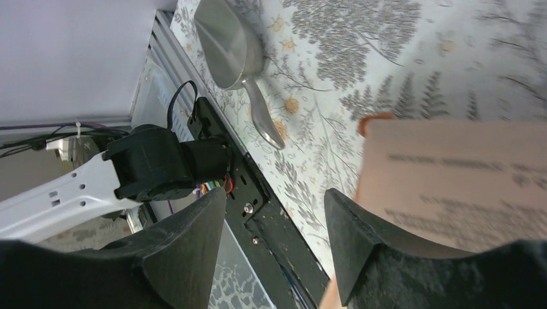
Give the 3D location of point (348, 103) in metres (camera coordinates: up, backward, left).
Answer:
(0.053, -0.273, -0.071)

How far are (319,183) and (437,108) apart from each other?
139mm

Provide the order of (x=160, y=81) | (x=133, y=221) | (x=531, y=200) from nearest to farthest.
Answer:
1. (x=531, y=200)
2. (x=160, y=81)
3. (x=133, y=221)

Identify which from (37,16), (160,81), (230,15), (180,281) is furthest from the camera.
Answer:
(160,81)

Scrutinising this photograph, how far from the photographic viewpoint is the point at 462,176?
15.9 cm

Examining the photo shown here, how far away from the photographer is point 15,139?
1.736 ft

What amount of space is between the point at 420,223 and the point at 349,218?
0.307ft

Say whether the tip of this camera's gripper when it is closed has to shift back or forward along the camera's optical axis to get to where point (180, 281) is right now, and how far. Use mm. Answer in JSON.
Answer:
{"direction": "back", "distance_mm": 68}

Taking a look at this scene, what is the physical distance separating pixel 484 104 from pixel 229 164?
296 millimetres

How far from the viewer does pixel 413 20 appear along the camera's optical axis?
0.727ft

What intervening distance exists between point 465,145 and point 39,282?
0.641 ft

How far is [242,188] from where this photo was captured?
39.6 cm

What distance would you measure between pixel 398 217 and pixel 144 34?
0.551 metres

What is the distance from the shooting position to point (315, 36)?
28.6 centimetres

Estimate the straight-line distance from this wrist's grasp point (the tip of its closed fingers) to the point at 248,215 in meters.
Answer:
0.257

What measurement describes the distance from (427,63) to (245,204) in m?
0.279

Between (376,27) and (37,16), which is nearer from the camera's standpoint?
(376,27)

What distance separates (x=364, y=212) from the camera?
10.3 cm

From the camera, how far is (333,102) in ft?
0.932

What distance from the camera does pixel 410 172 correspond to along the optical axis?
0.182 m

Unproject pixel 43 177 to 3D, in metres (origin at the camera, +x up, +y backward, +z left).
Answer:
(-0.122, -1.649, 1.392)

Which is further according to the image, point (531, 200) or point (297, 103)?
point (297, 103)

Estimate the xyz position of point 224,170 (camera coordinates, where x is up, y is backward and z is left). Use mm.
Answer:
(-19, -395, 73)

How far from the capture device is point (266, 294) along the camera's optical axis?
1.329ft

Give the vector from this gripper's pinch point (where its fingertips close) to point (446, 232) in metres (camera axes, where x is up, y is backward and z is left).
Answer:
(-0.024, -0.007, -0.097)

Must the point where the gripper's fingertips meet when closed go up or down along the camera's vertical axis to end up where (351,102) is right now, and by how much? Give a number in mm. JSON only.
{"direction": "up", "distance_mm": 72}

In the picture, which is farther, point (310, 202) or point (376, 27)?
point (310, 202)
